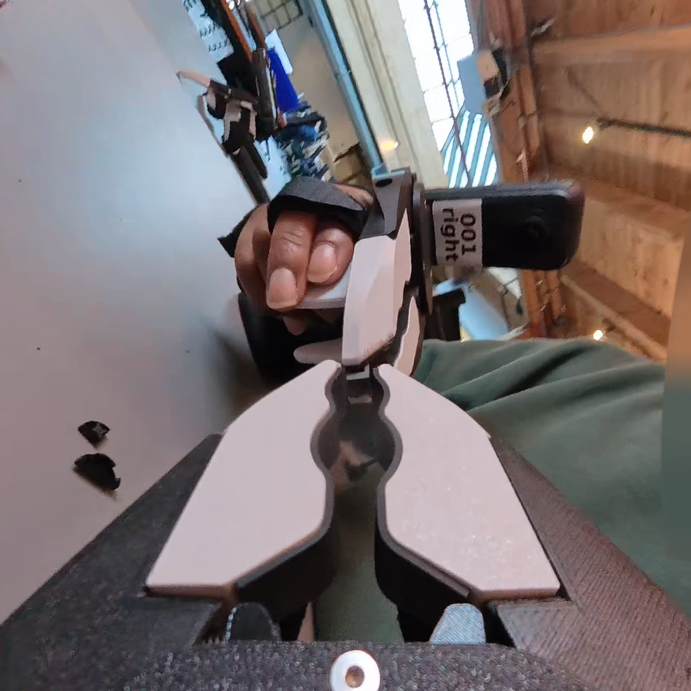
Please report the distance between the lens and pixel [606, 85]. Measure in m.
3.854
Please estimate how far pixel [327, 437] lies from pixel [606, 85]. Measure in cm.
497.2
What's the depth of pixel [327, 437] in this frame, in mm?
97
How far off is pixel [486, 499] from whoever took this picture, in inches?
2.9
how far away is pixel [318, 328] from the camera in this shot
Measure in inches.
9.4
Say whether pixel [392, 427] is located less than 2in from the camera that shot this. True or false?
False
